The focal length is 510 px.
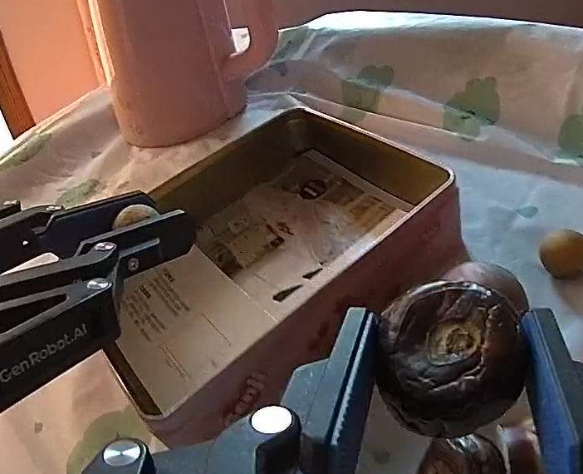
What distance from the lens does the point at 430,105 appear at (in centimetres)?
36.9

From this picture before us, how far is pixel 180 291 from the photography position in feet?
1.022

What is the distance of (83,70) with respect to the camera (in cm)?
105.4

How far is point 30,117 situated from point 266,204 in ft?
3.153

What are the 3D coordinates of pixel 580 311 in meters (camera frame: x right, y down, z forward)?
(0.141, 0.040, 0.224)

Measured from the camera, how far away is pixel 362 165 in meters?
0.333

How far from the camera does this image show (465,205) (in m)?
0.303

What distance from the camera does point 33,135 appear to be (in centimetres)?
51.4

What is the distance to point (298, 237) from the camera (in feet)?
1.053

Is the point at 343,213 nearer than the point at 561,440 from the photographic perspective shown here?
No

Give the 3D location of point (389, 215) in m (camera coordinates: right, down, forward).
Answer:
(0.061, -0.013, 0.311)

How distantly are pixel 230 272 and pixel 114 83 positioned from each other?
26.0 centimetres

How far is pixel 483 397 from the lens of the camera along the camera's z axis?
0.097 m

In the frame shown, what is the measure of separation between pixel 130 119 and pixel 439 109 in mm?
286

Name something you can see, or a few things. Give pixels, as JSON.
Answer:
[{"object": "dark wrinkled water chestnut", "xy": [448, 367]}]

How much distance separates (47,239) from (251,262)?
140 mm

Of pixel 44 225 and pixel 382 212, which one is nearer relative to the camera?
pixel 44 225

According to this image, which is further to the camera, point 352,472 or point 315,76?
point 315,76
